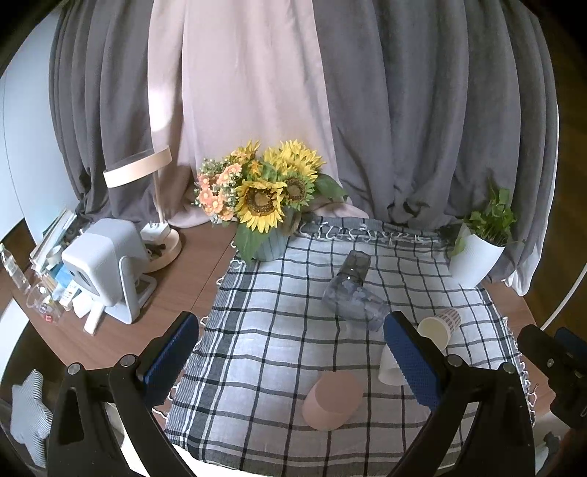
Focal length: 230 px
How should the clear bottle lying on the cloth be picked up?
Gently, around its middle, without squeezing hard.
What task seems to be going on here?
The gripper seems to be getting ready to pick up or tidy the cups and bottle on the table.
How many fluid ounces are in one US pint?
There are 16 US fluid ounces in one US pint.
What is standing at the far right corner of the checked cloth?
It is a green leafy plant in a white pot.
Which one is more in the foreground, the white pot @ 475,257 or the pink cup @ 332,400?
The pink cup.
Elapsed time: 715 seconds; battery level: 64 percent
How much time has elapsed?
715 seconds
